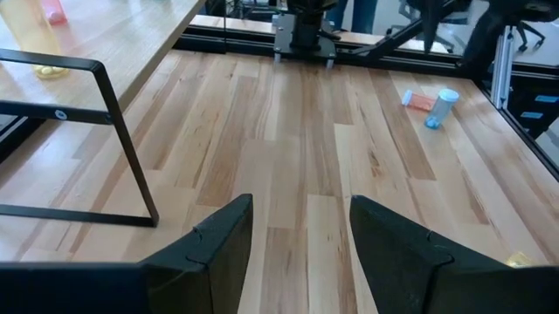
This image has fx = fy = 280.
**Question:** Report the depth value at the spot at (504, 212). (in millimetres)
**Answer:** 348

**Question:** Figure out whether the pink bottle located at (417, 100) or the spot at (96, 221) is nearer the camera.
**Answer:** spot at (96, 221)

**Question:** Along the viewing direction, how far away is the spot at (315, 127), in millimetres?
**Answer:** 431

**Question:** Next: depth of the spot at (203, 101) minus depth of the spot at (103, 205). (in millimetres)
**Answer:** 147

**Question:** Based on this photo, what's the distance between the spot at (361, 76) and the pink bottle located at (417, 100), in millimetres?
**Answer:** 120

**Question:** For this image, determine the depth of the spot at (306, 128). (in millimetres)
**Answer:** 427

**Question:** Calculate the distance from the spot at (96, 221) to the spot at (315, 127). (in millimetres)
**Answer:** 302

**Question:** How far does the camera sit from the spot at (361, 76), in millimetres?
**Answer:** 560

